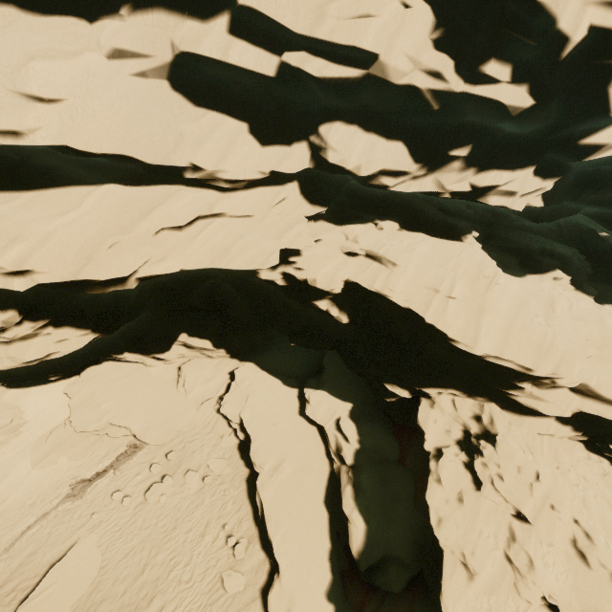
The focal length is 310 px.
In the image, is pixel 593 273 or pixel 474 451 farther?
pixel 593 273

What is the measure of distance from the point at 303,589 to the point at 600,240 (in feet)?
76.0

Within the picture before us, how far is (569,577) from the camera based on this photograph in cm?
863

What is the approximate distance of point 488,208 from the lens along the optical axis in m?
15.7

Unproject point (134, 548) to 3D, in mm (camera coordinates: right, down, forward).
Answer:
(-7318, 10336, 13047)

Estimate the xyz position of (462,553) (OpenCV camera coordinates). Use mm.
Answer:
(4754, 7516, 9305)

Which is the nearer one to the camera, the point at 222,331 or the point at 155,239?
the point at 155,239

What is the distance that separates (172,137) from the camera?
8.59m

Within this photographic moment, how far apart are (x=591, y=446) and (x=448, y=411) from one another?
5.87 m

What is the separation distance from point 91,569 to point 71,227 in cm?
1389

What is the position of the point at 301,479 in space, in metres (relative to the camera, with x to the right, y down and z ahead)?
(-0.20, 8.18, 14.43)

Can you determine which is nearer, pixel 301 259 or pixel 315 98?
pixel 315 98

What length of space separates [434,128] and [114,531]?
20.5 metres

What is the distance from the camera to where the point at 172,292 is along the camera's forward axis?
1578 centimetres

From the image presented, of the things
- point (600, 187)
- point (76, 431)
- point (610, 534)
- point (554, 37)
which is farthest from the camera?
point (76, 431)

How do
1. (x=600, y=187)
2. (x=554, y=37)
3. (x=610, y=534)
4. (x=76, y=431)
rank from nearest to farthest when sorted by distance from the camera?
(x=554, y=37), (x=610, y=534), (x=600, y=187), (x=76, y=431)

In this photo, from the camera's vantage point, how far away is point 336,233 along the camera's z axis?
12211 millimetres

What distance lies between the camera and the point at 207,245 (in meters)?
9.13

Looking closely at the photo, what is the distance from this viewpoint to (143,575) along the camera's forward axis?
12258mm

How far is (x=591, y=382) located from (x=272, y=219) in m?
12.4

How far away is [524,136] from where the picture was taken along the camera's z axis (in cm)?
1027

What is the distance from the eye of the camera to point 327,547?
40.3 ft

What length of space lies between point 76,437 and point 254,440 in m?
9.89
